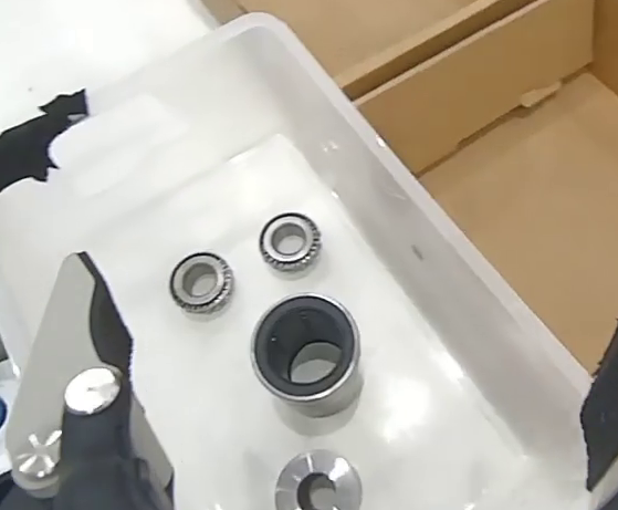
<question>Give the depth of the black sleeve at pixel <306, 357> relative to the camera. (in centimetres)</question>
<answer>30.5 centimetres.</answer>
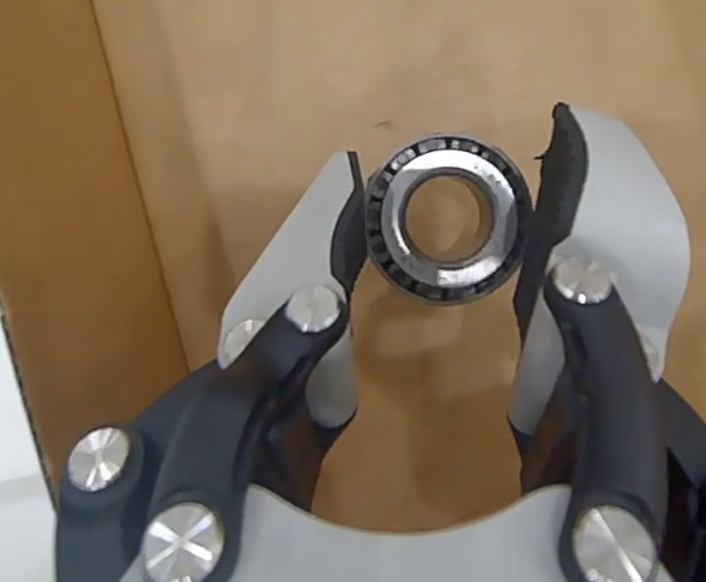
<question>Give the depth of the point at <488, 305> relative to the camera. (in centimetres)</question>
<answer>16.7 centimetres.</answer>
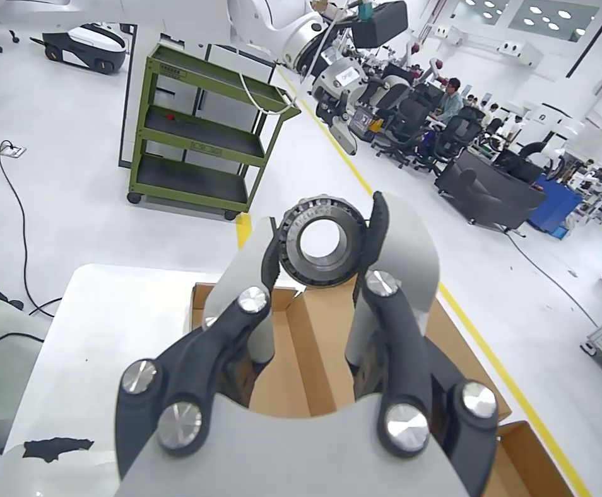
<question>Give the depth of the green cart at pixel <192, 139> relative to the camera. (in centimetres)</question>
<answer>139.1 centimetres.</answer>
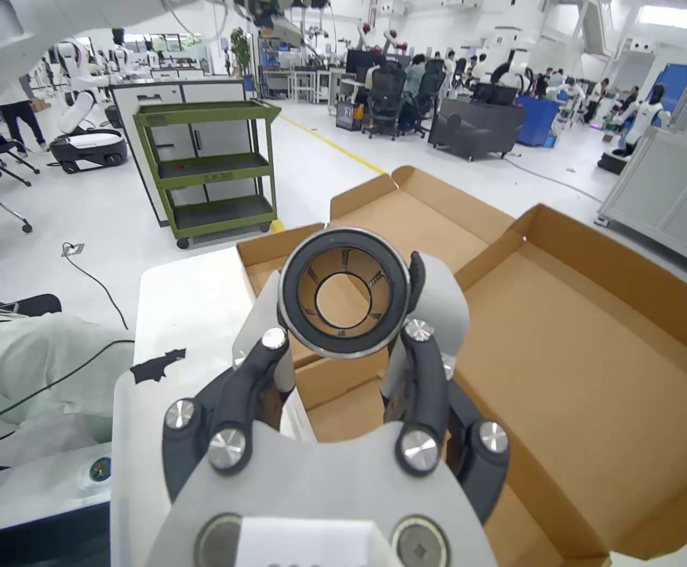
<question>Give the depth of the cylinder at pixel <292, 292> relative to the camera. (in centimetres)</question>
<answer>10.4 centimetres.</answer>
